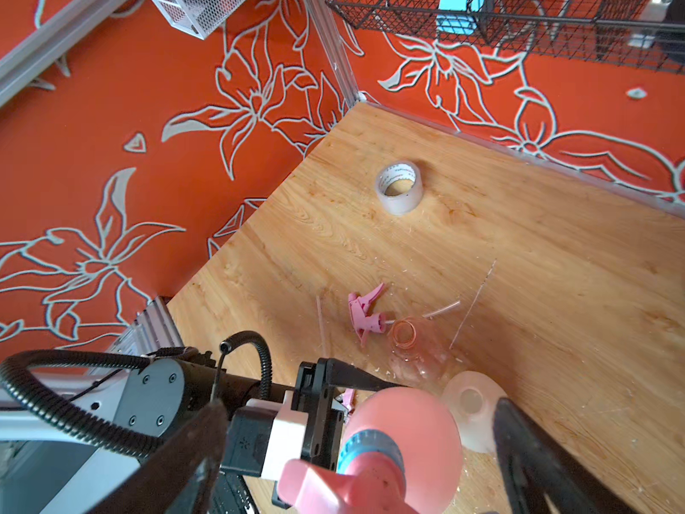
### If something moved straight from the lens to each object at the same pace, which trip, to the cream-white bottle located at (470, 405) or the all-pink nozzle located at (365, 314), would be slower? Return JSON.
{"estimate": "the all-pink nozzle"}

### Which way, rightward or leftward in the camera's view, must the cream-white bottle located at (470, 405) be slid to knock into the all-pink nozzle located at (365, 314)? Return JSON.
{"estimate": "leftward"}

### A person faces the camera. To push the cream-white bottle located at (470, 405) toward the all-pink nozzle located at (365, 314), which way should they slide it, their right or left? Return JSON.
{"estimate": "right"}

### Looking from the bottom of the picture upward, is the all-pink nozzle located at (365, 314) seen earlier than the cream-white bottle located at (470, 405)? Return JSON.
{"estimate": "no"}

